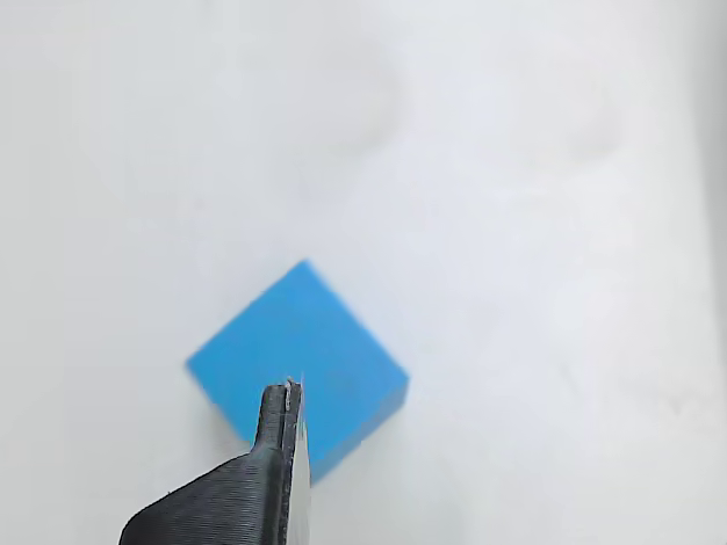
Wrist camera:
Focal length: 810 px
Question: What depth does the camera see the point at (606, 389) at, in centimetres? Return JSON.
Answer: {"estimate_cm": 28.1}

Question: Compute the depth of the point at (692, 42) in camera coordinates. I need it in centimetres. Return JSON.
Answer: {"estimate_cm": 32.8}

Question: Give me the range from the camera to the point at (52, 200). I need it in centimetres. Return JSON.
Answer: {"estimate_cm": 30.1}

